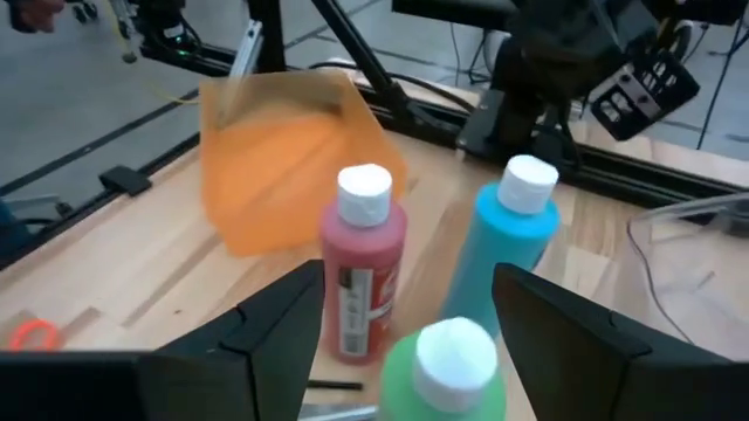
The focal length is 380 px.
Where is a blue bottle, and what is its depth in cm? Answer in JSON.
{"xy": [516, 214], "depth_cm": 21.7}
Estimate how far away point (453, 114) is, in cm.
53.6
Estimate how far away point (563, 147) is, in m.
0.478
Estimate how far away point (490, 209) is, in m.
0.222
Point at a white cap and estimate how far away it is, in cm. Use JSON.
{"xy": [457, 349], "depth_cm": 12.8}
